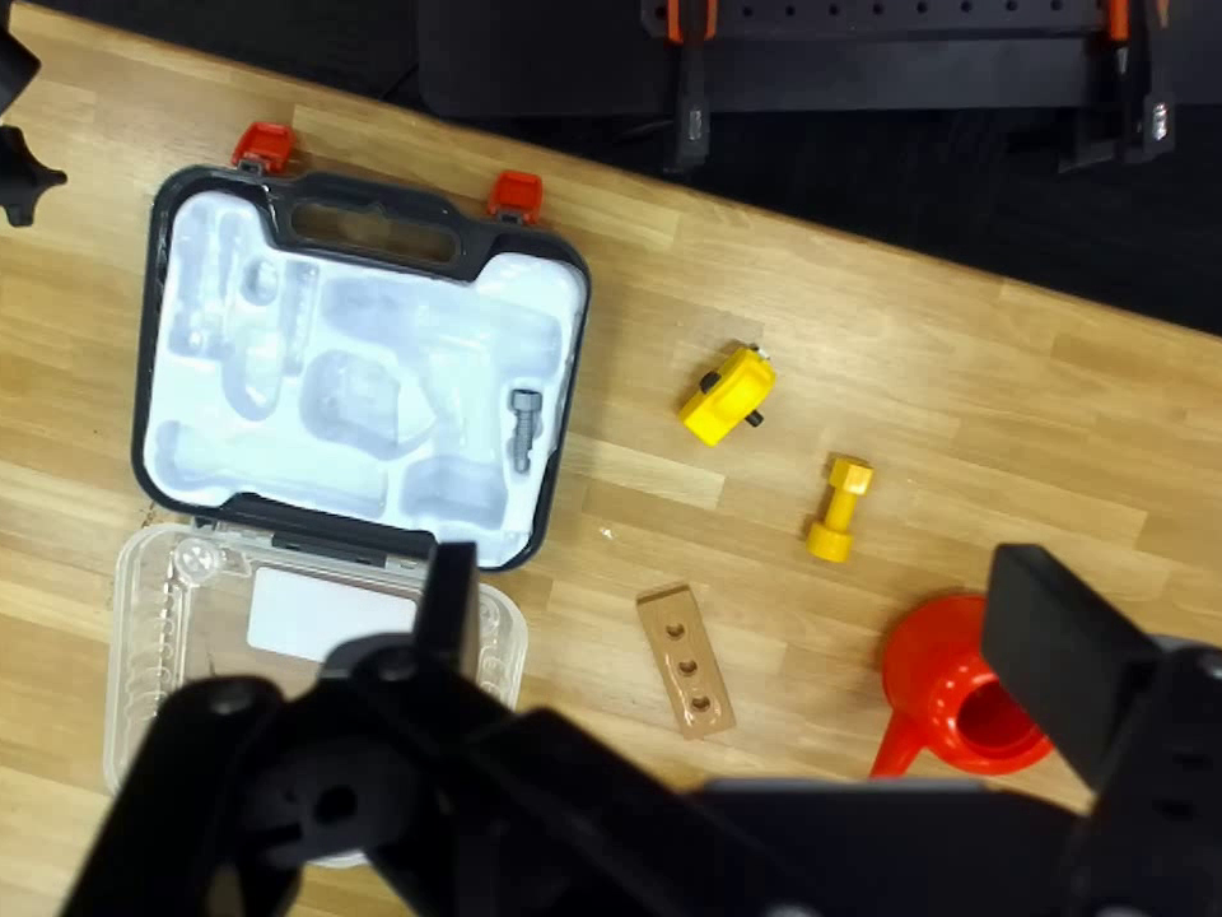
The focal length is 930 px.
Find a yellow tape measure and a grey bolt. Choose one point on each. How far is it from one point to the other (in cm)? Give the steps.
Yellow tape measure: at (730, 398), depth: about 59.2 cm
Grey bolt: at (525, 426), depth: about 60.4 cm
Gap across the image: about 13.2 cm
Depth gap = 60.4 - 59.2 = 1.2 cm
Straight-line distance = sqrt(gap across the image^2 + depth gap^2) = sqrt(13.2^2 + 1.2^2) = 13.3 cm
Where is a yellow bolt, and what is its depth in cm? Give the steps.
Pixel: (838, 515)
Edge pixels: (823, 559), (855, 458)
Apparent size = sqrt((855 - 823)^2 + (559 - 458)^2) = 106 px
True size: about 7.1 cm
Distance from the camera = focal length * true size / apparent size = 930 * 7.1 / 106 = 62.3 cm
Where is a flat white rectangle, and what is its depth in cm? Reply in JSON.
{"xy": [327, 614], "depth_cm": 69.9}
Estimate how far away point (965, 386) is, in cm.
62.5
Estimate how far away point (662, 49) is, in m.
0.57
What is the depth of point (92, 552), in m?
0.70
